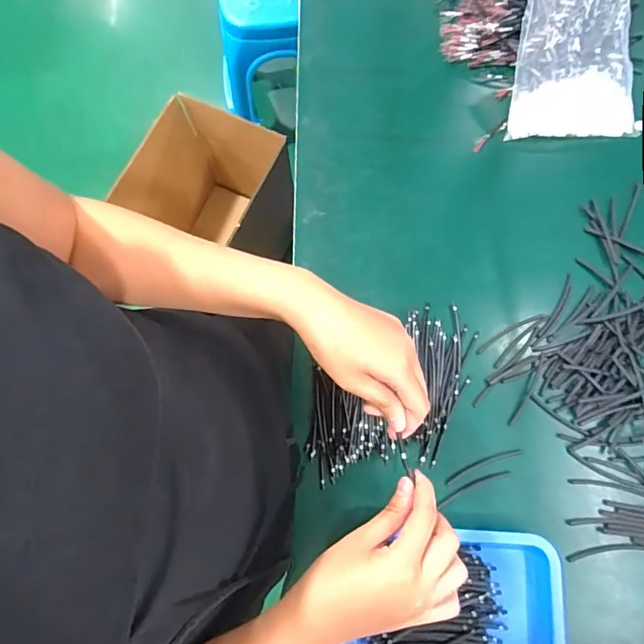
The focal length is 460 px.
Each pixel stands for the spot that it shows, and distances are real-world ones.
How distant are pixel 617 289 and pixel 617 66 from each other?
37.4 cm

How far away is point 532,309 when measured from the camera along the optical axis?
2.223ft

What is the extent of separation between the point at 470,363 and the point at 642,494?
11.16 inches

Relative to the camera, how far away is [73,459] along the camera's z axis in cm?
19.3

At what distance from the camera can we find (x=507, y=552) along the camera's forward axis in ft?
1.949

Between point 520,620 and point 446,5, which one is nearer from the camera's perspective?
point 520,620

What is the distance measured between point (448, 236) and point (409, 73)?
1.070 feet

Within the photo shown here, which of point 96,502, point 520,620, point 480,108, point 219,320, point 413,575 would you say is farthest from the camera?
point 480,108

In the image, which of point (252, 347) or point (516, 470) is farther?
point (516, 470)

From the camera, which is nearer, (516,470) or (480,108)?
(516,470)

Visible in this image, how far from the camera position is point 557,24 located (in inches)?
27.99

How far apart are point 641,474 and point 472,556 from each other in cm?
26.3

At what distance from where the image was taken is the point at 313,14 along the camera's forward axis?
82.1 cm

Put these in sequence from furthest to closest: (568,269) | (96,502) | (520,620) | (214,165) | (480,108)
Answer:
(214,165)
(480,108)
(568,269)
(520,620)
(96,502)

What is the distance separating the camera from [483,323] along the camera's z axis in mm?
675

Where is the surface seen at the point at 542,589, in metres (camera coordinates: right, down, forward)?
(0.277, 0.335, 0.581)

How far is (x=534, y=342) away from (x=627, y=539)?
28.1 cm

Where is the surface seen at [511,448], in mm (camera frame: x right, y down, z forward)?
(263, 175, 640)

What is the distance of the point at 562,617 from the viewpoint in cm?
58.0

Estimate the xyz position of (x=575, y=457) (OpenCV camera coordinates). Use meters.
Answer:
(0.351, 0.187, 0.636)

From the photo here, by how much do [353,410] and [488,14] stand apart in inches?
26.91

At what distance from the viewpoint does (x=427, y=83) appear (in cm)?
80.0

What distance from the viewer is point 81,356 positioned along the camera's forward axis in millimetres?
199
